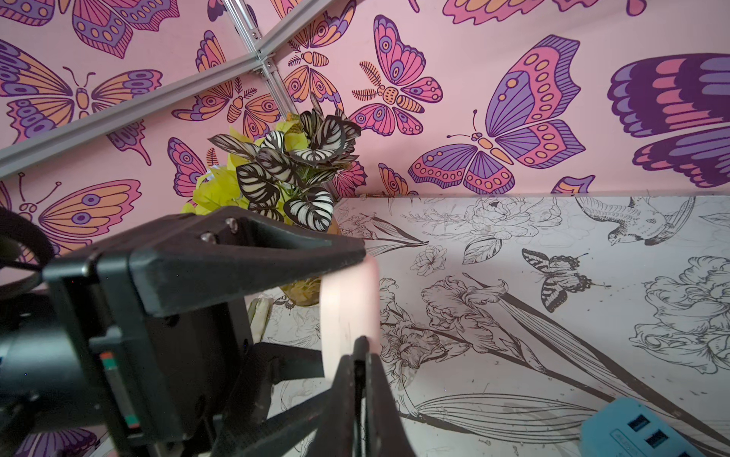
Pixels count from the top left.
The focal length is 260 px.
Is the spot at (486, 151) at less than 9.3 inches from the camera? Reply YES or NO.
NO.
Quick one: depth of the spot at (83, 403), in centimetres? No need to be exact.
I'd say 9 centimetres.
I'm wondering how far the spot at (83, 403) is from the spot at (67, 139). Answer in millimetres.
It's about 516 millimetres.
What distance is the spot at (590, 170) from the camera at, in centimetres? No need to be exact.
Estimated at 39 centimetres.
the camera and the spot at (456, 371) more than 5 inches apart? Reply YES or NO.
YES.
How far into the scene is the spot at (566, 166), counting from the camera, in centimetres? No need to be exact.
41 centimetres from the camera.
